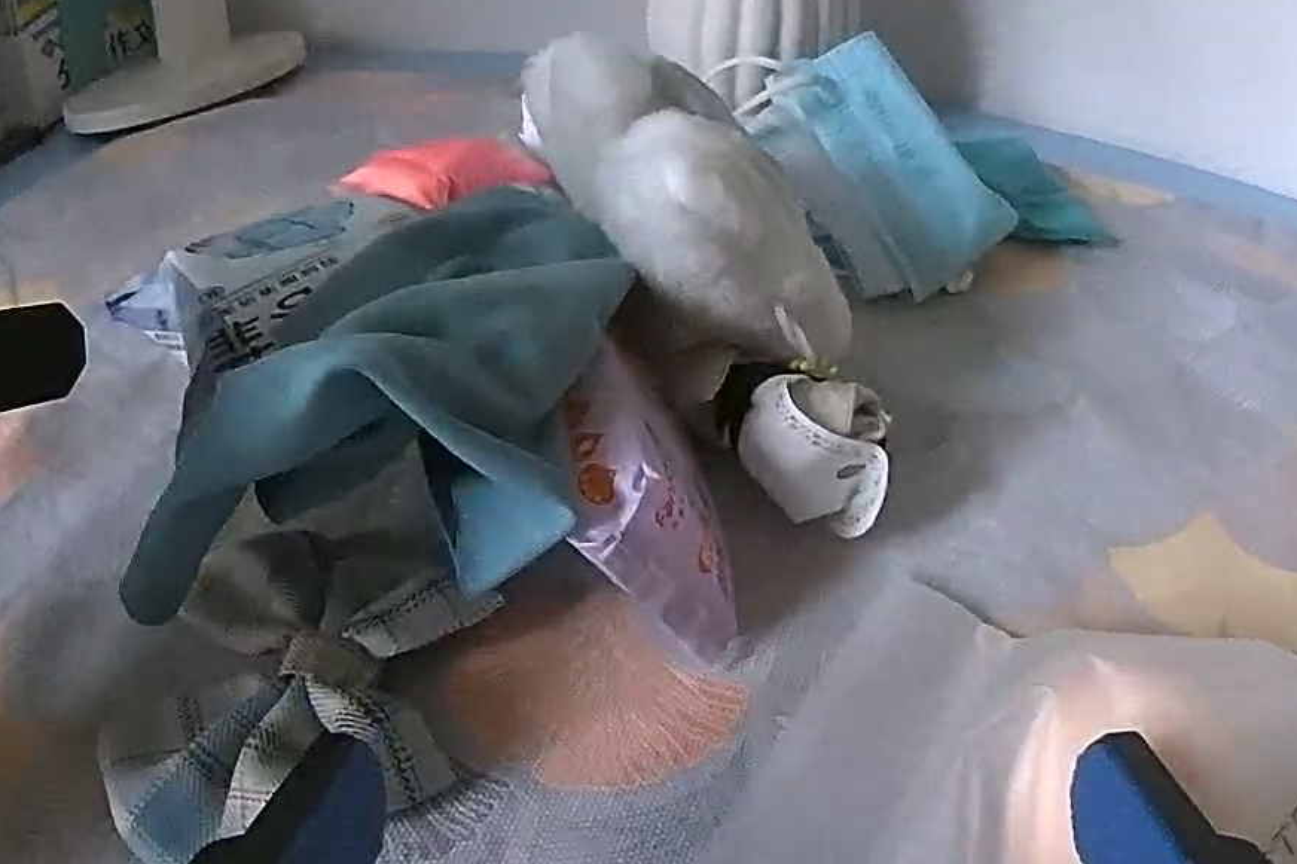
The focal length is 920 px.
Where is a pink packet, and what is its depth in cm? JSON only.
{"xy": [653, 509], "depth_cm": 15.7}
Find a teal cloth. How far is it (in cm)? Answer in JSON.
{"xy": [445, 360], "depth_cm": 14.4}
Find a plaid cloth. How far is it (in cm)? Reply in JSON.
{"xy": [281, 672], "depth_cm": 15.7}
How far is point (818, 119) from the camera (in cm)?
26.7
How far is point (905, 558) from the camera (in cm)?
19.7
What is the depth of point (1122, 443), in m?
0.231
